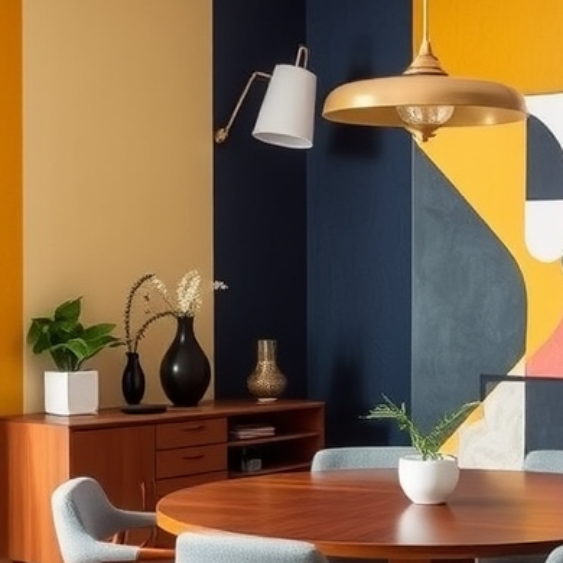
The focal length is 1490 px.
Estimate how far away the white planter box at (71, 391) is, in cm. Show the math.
Edges: (43, 394), (99, 394)
Real size ≈ 21.6 cm
Size in pixels = 99 − 43 = 56 px
Distance = focal length × real size / size in pixels = 1490 × 21.6 / 56 = 574.7 cm
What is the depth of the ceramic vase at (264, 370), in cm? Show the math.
Edges: (275, 341), (260, 401)
Real size ≈ 27.4 cm
Size in pixels = √((275 − 260)² + (401 − 341)²) = 62 px
Distance = focal length × real size / size in pixels = 1490 × 27.4 / 62 = 658.5 cm
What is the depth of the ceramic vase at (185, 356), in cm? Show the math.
Edges: (185, 315), (185, 407)
Real size ≈ 38.5 cm
Size in pixels = 407 − 315 = 92 px
Distance = focal length × real size / size in pixels = 1490 × 38.5 / 92 = 623.5 cm
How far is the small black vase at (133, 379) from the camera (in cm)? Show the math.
Edges: (133, 351), (133, 407)
Real size ≈ 22.7 cm
Size in pixels = 407 − 351 = 56 px
Distance = focal length × real size / size in pixels = 1490 × 22.7 / 56 = 604.0 cm
